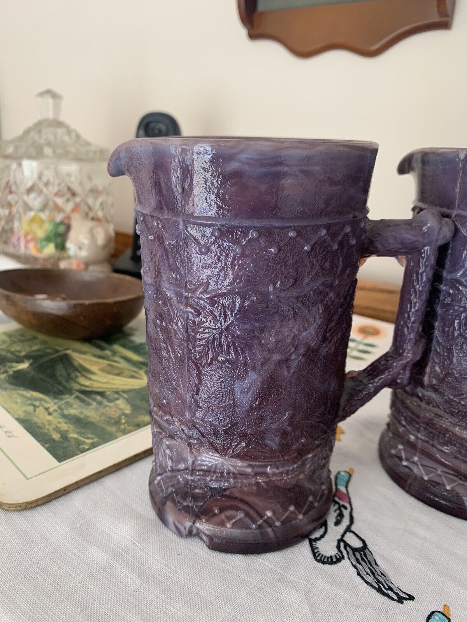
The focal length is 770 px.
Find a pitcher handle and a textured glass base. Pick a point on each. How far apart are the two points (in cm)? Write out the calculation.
Pitcher handle: at (409, 306), depth ≈ 41.2 cm
Textured glass base: at (236, 520), depth ≈ 39.5 cm
Gap across the image ≈ 14.4 cm
Depth gap = 41.2 − 39.5 = 1.7 cm
Total distance = √(gap across the image² + depth gap²) = √(14.4² + 1.7²) = 14.5 cm
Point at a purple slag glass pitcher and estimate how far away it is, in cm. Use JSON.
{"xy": [261, 324], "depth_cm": 36.7}
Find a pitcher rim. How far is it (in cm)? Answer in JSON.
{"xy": [265, 139], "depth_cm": 37.3}
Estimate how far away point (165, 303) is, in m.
0.382
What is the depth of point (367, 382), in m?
0.427
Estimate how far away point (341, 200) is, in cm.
35.9
